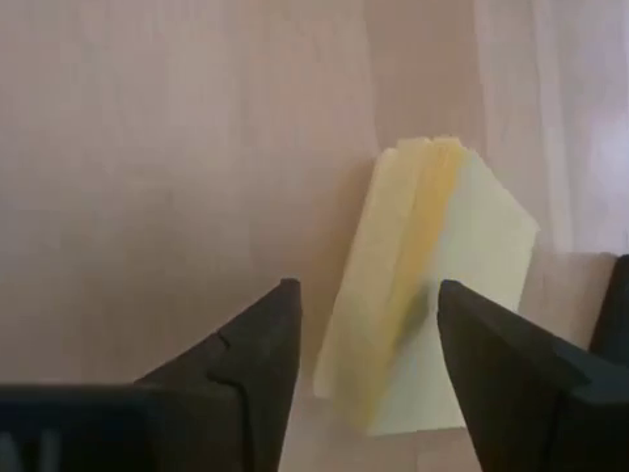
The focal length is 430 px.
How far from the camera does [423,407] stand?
11.9cm

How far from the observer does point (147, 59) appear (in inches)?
4.45

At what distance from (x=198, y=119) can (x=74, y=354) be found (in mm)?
69

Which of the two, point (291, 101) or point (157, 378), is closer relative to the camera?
point (157, 378)

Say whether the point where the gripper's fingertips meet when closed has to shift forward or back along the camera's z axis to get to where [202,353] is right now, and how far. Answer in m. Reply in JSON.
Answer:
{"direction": "back", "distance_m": 0.041}

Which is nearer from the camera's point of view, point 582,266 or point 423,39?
point 423,39

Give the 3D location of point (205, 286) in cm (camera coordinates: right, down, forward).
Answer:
(-3.0, 1.4, 12.0)

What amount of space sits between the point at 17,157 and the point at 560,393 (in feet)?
0.40

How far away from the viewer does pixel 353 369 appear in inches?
4.55

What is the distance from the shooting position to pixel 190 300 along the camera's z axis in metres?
0.12

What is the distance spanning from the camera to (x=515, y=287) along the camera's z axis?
150mm

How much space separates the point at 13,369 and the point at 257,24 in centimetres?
11.1

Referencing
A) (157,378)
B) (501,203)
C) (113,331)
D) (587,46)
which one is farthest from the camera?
(587,46)

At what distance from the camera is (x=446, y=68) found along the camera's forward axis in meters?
0.15

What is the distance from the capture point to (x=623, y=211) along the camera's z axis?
193mm

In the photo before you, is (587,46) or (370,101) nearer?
(370,101)

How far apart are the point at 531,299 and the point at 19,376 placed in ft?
0.57

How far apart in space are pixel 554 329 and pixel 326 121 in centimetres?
13.1

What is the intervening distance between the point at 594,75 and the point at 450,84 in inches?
3.29

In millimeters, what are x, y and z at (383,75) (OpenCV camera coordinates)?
(23, -54, 141)

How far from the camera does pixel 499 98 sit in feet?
0.53

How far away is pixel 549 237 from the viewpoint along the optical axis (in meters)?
0.17

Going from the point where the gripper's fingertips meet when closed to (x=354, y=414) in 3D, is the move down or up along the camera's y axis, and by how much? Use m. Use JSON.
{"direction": "down", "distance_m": 0.030}

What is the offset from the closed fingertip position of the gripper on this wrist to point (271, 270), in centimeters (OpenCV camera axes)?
(-2.7, -0.7, 1.9)

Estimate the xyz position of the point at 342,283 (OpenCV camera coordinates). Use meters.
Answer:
(0.009, 0.015, 0.131)

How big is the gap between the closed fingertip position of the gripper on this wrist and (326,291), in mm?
28

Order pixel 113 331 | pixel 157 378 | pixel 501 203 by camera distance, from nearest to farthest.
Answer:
pixel 157 378 < pixel 113 331 < pixel 501 203
